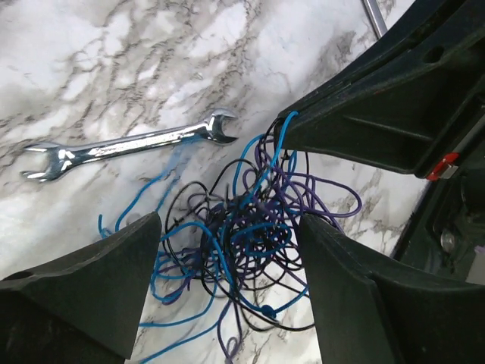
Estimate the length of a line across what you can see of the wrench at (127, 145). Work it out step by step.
Actual span: about 11.9 cm
Edges: (48, 160), (221, 128)
Span in pixels = sqrt((221 - 48)^2 + (160 - 128)^2) = 176 px
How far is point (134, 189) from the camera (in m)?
0.205
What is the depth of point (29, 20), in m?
0.182
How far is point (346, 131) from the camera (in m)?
0.161
